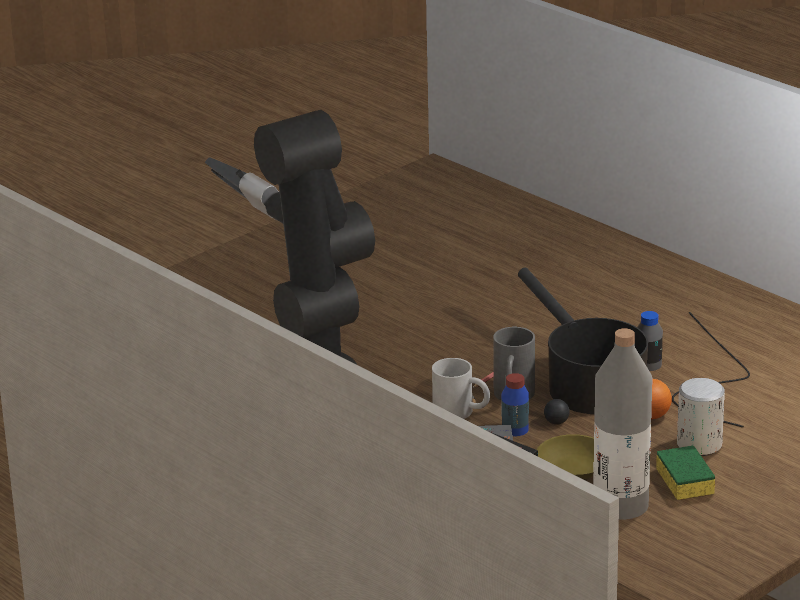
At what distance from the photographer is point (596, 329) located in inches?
166.61

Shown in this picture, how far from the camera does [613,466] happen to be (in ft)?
12.46

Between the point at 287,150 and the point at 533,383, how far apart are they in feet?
1.95

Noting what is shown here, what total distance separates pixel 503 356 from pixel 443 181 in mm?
884

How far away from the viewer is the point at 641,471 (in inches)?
150.01

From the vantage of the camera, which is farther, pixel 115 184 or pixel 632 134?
pixel 115 184

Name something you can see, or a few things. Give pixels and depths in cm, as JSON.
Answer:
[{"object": "sponge", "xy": [685, 472], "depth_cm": 389.3}, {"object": "pot", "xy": [578, 349], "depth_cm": 424.4}]

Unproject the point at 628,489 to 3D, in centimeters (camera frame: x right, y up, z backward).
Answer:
(35.7, -29.6, -381.5)

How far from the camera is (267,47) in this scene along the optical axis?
7.32m

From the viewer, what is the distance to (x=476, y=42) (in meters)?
4.84

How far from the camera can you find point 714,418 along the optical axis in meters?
3.97

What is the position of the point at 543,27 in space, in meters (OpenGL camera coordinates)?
(0.276, 0.523, -4.688)

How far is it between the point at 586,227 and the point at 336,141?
0.86 meters

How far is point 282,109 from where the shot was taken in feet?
22.66

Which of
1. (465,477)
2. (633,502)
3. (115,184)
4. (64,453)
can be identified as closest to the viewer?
(465,477)

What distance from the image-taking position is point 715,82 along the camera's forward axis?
14.467ft

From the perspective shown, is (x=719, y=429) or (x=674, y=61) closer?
(x=719, y=429)

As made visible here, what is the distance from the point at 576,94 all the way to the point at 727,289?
49.4cm
